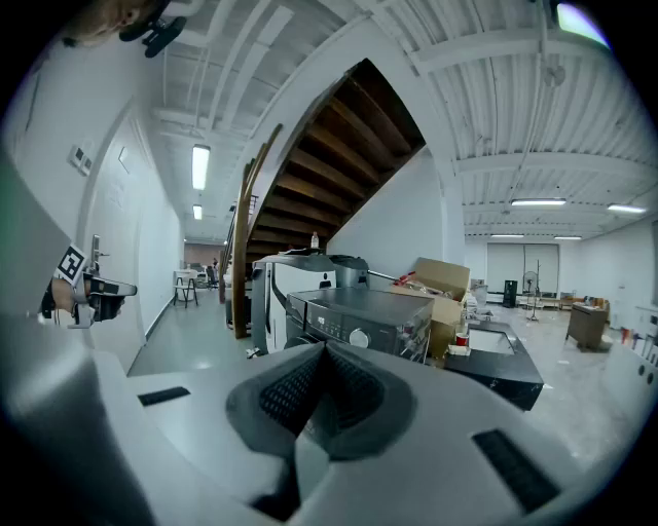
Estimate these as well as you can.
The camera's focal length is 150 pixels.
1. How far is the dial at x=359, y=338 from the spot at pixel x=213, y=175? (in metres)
3.143 m
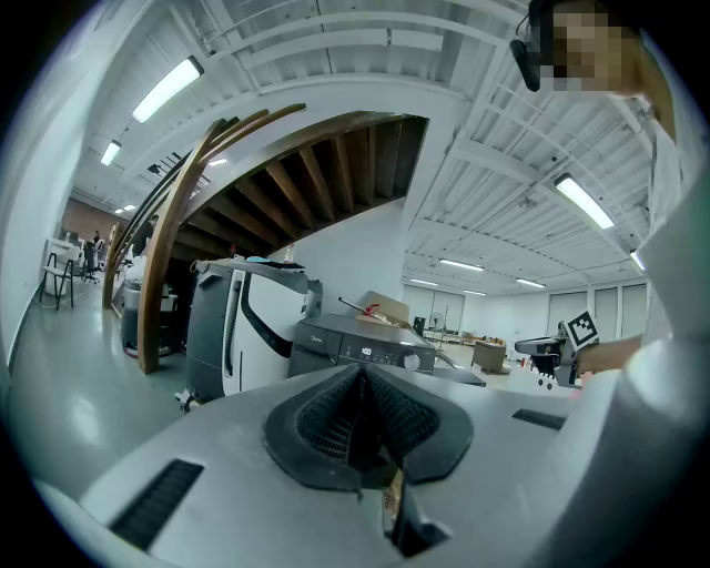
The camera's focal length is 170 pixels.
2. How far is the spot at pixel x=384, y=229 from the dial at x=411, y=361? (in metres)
1.866 m
